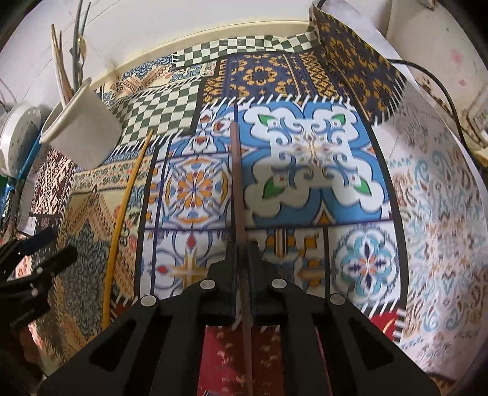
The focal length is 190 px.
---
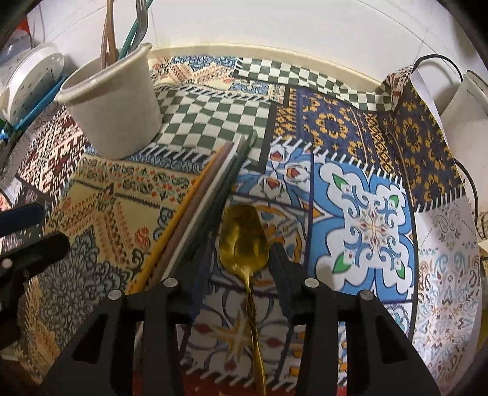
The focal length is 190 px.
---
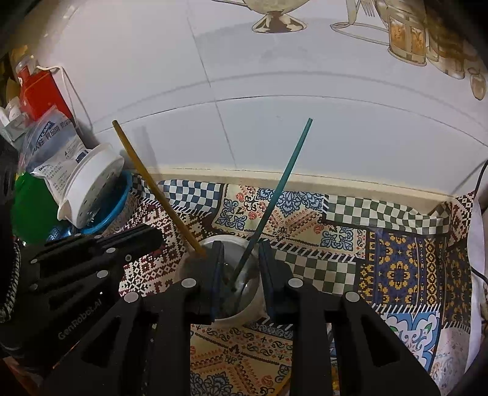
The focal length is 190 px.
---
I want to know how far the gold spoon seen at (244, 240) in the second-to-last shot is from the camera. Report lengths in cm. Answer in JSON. {"result_cm": 11.9}
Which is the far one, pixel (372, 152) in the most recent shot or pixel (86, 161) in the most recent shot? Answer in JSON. {"result": "pixel (86, 161) in the most recent shot"}
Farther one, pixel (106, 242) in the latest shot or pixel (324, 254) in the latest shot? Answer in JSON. {"result": "pixel (324, 254) in the latest shot"}
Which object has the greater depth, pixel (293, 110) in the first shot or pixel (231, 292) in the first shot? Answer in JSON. {"result": "pixel (293, 110) in the first shot"}
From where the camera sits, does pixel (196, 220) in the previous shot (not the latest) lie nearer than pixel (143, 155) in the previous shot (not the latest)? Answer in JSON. {"result": true}
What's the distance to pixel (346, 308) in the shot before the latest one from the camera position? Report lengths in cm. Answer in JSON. {"result_cm": 6.1}
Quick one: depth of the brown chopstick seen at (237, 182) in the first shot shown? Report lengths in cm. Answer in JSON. {"result_cm": 14.5}
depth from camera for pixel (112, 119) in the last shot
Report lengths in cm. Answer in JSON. {"result_cm": 29.8}
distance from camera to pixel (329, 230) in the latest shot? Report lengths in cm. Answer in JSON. {"result_cm": 25.5}
